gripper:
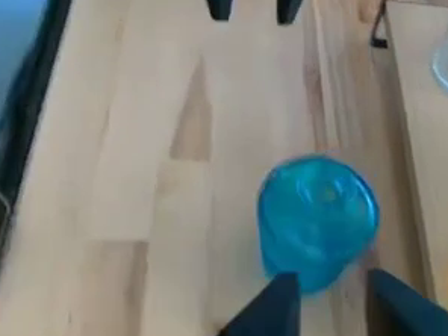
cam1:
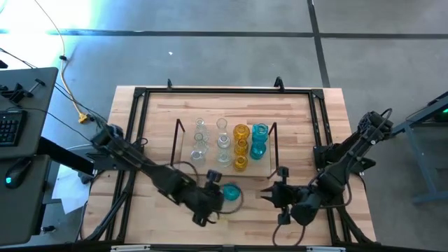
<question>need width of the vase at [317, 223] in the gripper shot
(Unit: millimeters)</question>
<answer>70 millimetres</answer>
